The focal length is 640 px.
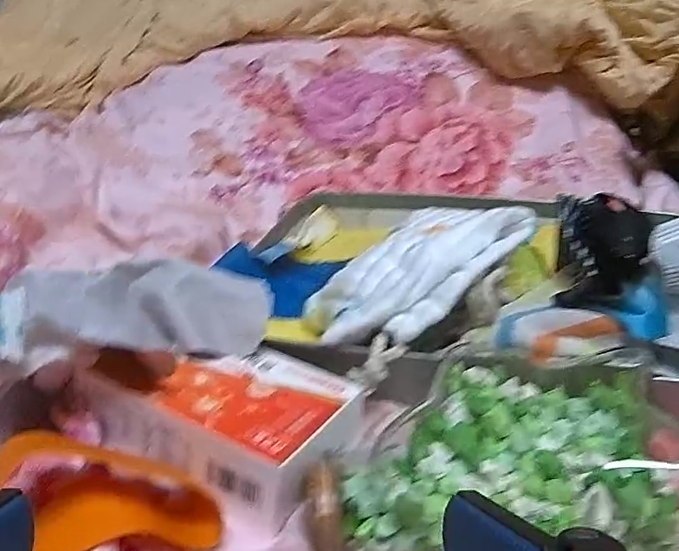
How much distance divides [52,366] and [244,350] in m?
0.094

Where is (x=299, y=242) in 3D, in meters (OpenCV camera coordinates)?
(-0.031, -0.026, 0.506)

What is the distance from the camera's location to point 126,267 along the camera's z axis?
0.309 m

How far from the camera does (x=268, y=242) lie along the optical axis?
47.7 cm

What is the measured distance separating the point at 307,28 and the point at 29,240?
0.443 m

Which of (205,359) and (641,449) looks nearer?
(641,449)

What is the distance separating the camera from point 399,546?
0.233 meters

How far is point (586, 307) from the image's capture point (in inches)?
12.29

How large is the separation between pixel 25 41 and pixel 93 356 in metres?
0.733

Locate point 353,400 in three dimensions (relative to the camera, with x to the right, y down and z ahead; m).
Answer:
(0.007, 0.058, 0.297)

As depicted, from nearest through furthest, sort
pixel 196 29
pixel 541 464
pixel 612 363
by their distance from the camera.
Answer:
pixel 541 464, pixel 612 363, pixel 196 29

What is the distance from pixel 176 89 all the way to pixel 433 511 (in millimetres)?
601

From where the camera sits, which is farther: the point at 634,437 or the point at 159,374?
the point at 159,374

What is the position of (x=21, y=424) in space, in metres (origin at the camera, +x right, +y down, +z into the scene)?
(-0.161, 0.075, 0.292)

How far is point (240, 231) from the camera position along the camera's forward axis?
562mm

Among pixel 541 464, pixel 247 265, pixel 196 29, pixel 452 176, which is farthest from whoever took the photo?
pixel 196 29

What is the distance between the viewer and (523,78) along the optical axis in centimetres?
68.4

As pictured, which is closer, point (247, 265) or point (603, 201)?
point (603, 201)

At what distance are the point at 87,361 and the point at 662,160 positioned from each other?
1.957ft

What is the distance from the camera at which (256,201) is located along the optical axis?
0.602 meters

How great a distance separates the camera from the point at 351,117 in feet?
2.177

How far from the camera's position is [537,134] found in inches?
25.54

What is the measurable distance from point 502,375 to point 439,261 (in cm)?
6.7
